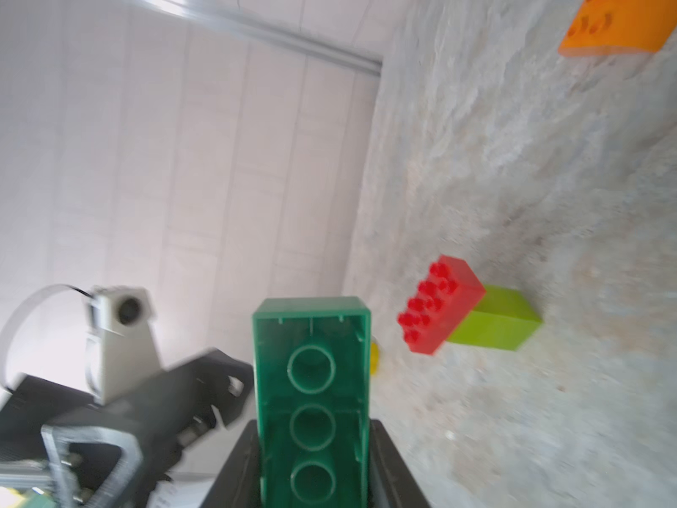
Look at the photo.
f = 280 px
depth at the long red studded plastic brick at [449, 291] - 18.0 centimeters
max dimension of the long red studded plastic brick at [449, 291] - 7.0 centimeters
